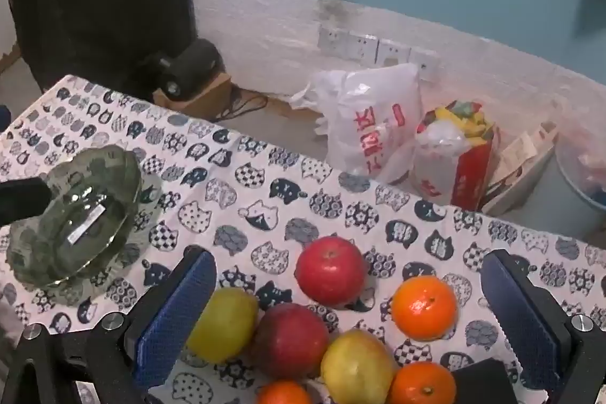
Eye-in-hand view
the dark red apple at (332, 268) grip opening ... 6.8cm
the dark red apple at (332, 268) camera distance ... 29.5cm
